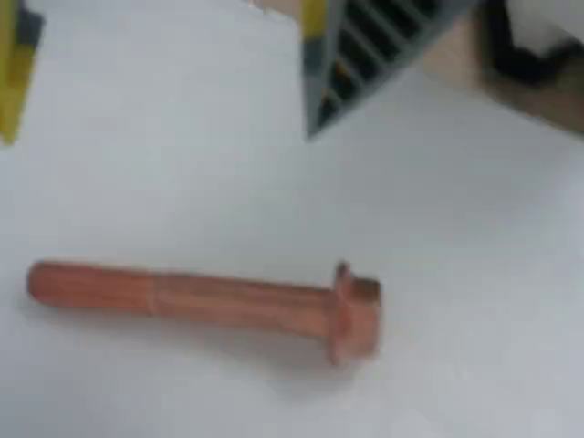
pixel (276, 165) distance from lens - 20 centimeters
pixel (203, 106) ↔ pixel (308, 180) distance - 6 centimeters
dist pixel (272, 144) to pixel (276, 165) - 1 centimeter
